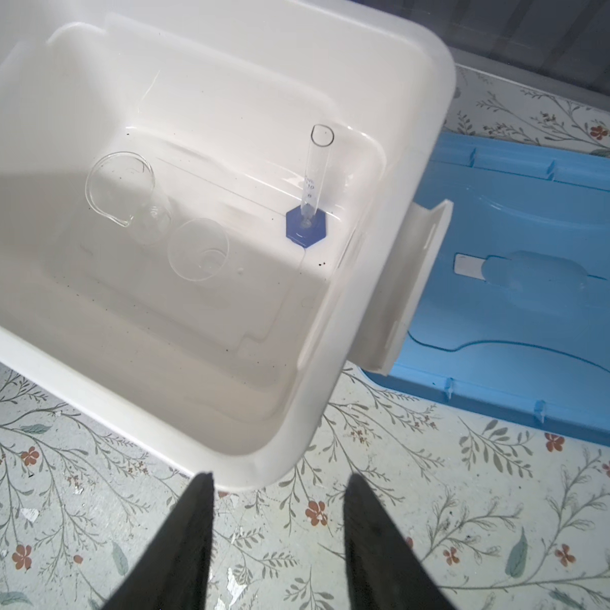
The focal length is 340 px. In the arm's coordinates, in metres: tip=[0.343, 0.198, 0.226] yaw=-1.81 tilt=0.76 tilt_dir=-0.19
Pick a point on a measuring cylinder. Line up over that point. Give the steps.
Measuring cylinder: at (307, 205)
Where the gripper would land: (280, 466)
Offset right in the picture ≈ 0.020 m
Offset up in the picture ≈ 0.175 m
Picture right, in the arm's axes = (cos(yaw), sin(yaw)) = (cos(-1.81), sin(-1.81)) = (-0.237, -0.972)
Picture up, in the arm's axes = (-sin(yaw), cos(yaw)) = (0.972, -0.237)
Move = offset right · picture right + offset up · picture up = 0.020 · (-0.237, -0.972) + 0.175 · (0.972, -0.237) = (0.165, -0.061) m
Target = tip + move = (0.343, 0.198) + (0.165, -0.061) = (0.508, 0.137) m
Length of the move = √(0.165² + (-0.061)²) = 0.176 m
Lined up already (within 0.02 m)? 0.176 ≥ 0.02, so no
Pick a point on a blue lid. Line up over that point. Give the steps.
Blue lid: at (573, 295)
Where the gripper would land: (280, 466)
Offset right in the picture ≈ 0.260 m
Offset up in the picture ≈ 0.110 m
Picture right, in the arm's axes = (cos(yaw), sin(yaw)) = (cos(-1.81), sin(-1.81)) = (-0.237, -0.972)
Picture up, in the arm's axes = (-sin(yaw), cos(yaw)) = (0.972, -0.237)
Move = offset right · picture right + offset up · picture up = 0.260 · (-0.237, -0.972) + 0.110 · (0.972, -0.237) = (0.045, -0.279) m
Target = tip + move = (0.343, 0.198) + (0.045, -0.279) = (0.388, -0.081) m
Length of the move = √(0.045² + (-0.279)²) = 0.283 m
Lined up already (within 0.02 m)? 0.283 ≥ 0.02, so no
